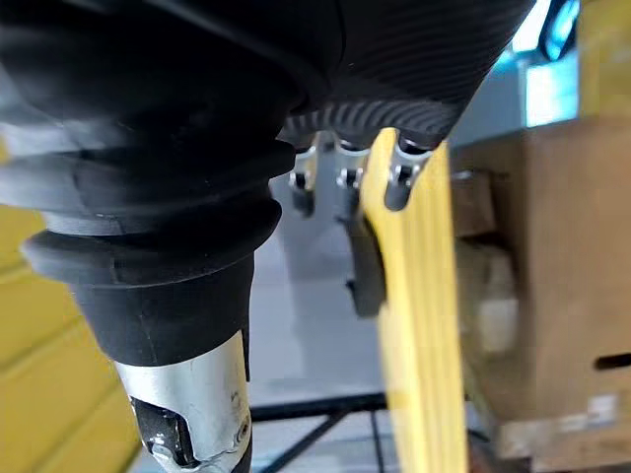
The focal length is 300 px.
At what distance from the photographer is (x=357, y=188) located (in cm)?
16.8

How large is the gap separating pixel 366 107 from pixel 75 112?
2.64 inches

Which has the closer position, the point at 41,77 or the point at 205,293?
the point at 41,77

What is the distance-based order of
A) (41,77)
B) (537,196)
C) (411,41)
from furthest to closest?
1. (537,196)
2. (411,41)
3. (41,77)

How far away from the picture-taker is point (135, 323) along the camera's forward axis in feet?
0.20

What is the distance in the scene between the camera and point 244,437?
0.09m

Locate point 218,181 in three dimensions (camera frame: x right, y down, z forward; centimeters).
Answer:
(-1.6, -1.2, 5.4)

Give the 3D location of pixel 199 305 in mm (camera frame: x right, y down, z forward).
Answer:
(-23, 12, 65)

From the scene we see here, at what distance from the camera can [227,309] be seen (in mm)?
70

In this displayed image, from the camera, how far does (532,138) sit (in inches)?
17.12

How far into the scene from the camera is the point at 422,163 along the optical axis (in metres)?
0.13

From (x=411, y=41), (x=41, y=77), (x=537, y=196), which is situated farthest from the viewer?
(x=537, y=196)

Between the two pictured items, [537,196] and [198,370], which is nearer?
[198,370]

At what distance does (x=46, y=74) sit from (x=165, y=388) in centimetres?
6.4

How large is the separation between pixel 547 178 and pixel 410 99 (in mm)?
499

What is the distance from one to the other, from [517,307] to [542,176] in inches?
8.07

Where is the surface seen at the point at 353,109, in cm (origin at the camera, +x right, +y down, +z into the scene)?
(1.3, -3.9, 8.4)

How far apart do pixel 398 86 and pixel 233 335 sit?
0.246 feet

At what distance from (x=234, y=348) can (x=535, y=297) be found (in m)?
0.54

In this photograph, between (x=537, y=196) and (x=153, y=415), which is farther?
(x=537, y=196)

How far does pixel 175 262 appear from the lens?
0.177 feet

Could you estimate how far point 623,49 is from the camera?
463 millimetres

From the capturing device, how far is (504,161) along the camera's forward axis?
0.47 meters
